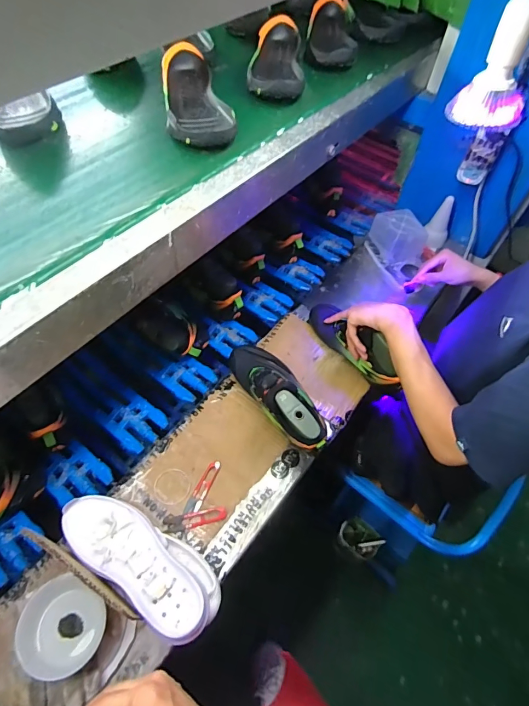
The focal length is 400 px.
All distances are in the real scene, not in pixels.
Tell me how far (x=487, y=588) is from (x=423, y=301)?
1.003 meters

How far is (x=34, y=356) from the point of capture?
0.440 meters

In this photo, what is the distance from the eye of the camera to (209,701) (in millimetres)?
1228

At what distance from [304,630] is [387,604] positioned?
0.272 m

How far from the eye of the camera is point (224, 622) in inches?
51.24

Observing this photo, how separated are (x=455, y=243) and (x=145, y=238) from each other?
35.55 inches

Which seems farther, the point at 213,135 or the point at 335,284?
the point at 335,284

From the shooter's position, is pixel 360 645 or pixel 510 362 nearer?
pixel 510 362

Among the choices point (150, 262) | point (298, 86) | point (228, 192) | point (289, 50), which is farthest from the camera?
point (289, 50)

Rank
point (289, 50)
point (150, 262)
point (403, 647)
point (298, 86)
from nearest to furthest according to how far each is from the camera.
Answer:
point (150, 262), point (298, 86), point (289, 50), point (403, 647)

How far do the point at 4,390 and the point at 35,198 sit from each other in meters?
0.274

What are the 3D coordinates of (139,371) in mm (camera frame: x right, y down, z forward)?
(-295, 43, 941)

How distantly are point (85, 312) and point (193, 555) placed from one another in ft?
1.327

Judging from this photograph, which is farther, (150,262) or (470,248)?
(470,248)

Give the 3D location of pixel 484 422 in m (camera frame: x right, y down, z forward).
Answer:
(0.311, 0.099, 0.564)

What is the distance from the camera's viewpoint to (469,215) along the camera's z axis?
1028mm

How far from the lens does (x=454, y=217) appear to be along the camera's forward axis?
3.412ft

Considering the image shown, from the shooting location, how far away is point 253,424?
768 millimetres

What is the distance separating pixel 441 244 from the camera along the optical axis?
42.47 inches

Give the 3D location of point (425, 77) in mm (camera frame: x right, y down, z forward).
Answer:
(375, -643, 931)

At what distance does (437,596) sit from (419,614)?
9.9cm

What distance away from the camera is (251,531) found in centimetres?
66.1

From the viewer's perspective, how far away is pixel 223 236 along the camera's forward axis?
1.994ft
